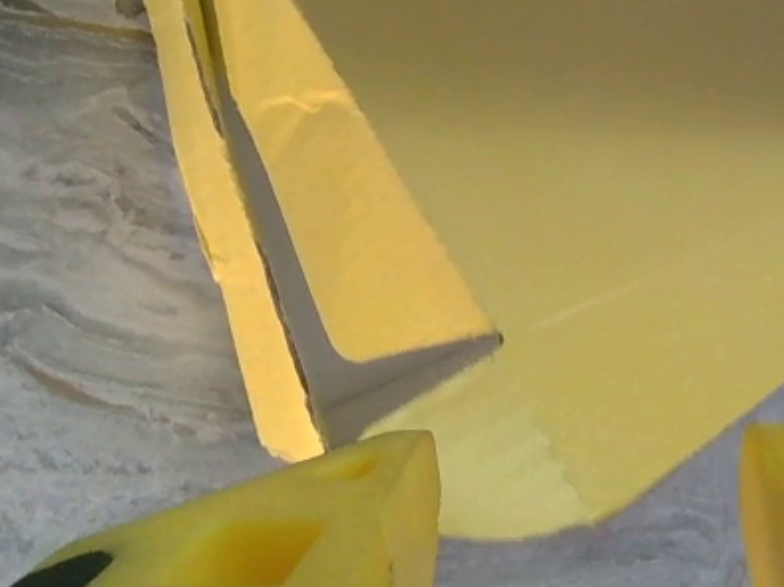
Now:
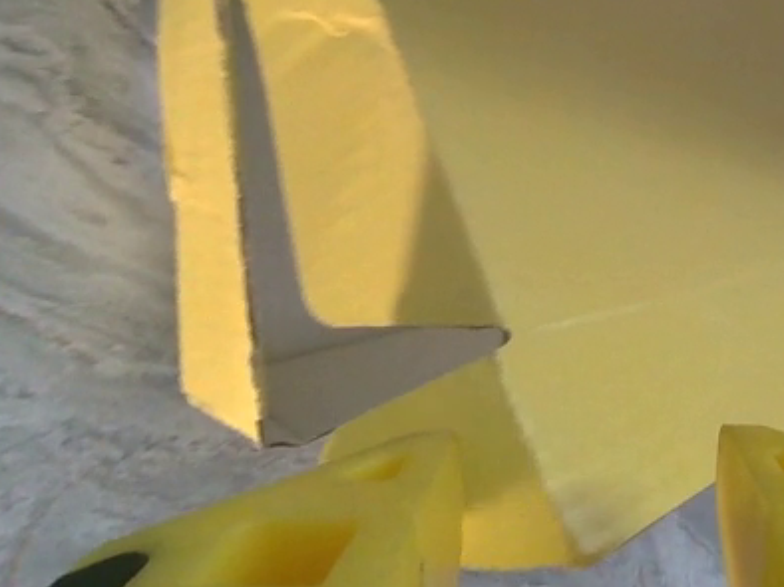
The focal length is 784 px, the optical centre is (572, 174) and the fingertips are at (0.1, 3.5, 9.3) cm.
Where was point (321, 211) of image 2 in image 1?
[330, 265]
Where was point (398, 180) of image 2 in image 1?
[385, 223]
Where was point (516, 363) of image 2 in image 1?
[512, 360]
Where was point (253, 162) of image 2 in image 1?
[269, 234]
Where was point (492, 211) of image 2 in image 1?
[472, 236]
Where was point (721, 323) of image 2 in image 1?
[711, 287]
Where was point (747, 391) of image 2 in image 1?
[754, 342]
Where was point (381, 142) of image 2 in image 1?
[365, 194]
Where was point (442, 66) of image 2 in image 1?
[411, 117]
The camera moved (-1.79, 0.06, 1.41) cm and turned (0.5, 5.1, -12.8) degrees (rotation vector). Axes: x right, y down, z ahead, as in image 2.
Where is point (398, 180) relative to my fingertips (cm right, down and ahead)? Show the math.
Same point in image 1: (385, 223)
Lens distortion: small
Without the rotation = (385, 223) rotated by (-0.5, -5.1, 12.8) degrees = (303, 179)
Disparity in x = 303 - 398 = -95 px
Pixels from centre = 303 - 572 = -269 px
Depth = (focal length * move right - pixels from centre * move ahead) / disparity = (784 * (-1.79) - (-269) * 1.41) / (-95) = (-1403.36 - (-379.29)) / (-95) = -1024.07 / (-95) = 10.8 cm
Right of the camera = (x - centre x) * depth / focal length = (398 - 572) * 10.8 / 784 = -2.4 cm
Down from the camera = (y - centre y) * depth / focal length = (180 - 174) * 10.8 / 784 = 0.1 cm
Offset = (right, down, depth) - fingertips = (-2.4, 0.1, 10.8) - (0.1, 3.5, 9.3) = (-2.5, -3.4, 1.5) cm
Would closing now pinch that exact spot? no
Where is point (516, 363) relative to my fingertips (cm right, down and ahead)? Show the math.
Same point in image 1: (512, 360)
Lens distortion: small
Without the rotation = (512, 360) rotated by (-0.5, -5.1, 12.8) degrees = (400, 344)
Disparity in x = 400 - 516 = -116 px
Pixels from centre = 400 - 572 = -172 px
Depth = (focal length * move right - pixels from centre * move ahead) / disparity = (784 * (-1.79) - (-172) * 1.41) / (-116) = (-1403.36 - (-242.52)) / (-116) = -1160.84 / (-116) = 10.0 cm
Right of the camera = (x - centre x) * depth / focal length = (516 - 572) * 10.0 / 784 = -0.7 cm
Down from the camera = (y - centre y) * depth / focal length = (363 - 174) * 10.0 / 784 = 2.4 cm
Offset = (right, down, depth) - fingertips = (-0.7, 2.4, 10.0) - (0.1, 3.5, 9.3) = (-0.8, -1.1, 0.7) cm
Would closing now pinch that exact spot? maybe
